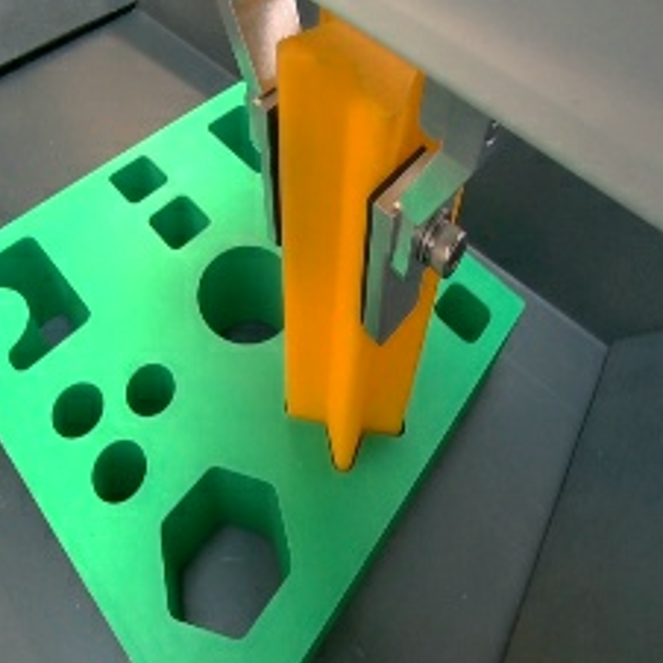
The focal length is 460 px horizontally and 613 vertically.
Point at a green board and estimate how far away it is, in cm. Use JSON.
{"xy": [101, 335], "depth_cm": 21.8}
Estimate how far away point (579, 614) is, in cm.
20.0
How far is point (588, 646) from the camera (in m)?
0.189
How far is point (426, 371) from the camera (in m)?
0.226
